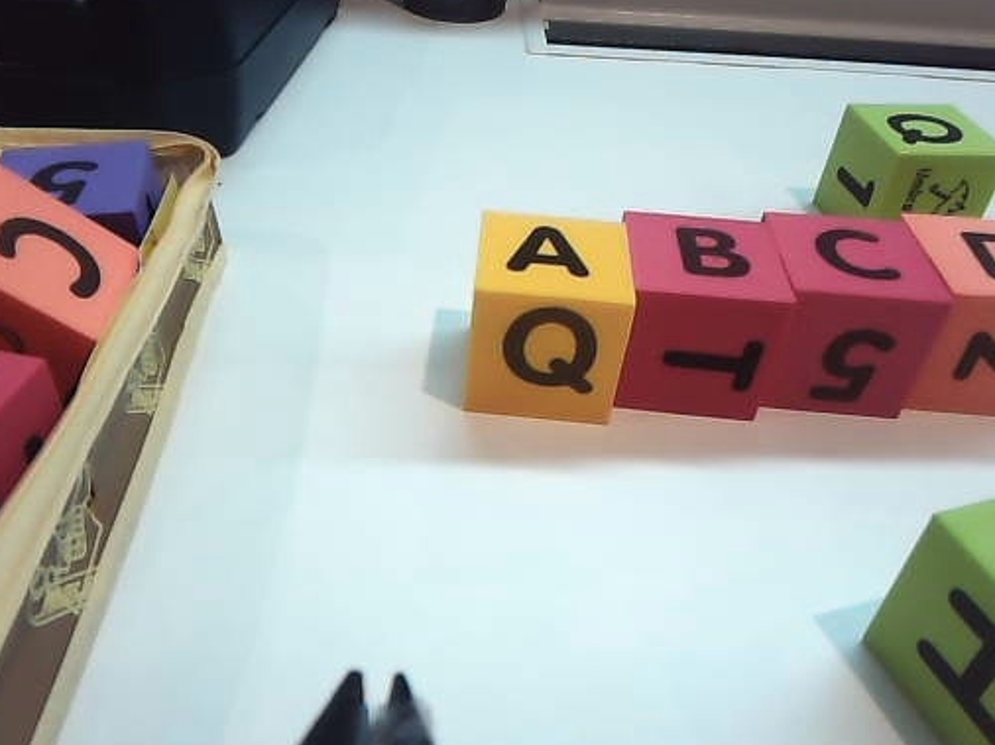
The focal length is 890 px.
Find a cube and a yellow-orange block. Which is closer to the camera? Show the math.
Cube: at (970, 631), depth: about 20.5 cm
Yellow-orange block: at (555, 299), depth: about 27.3 cm
Comparison: 20.5 < 27.3
Closer to the camera: cube
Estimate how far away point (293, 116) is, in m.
0.48
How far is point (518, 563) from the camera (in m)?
0.26
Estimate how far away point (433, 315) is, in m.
0.35
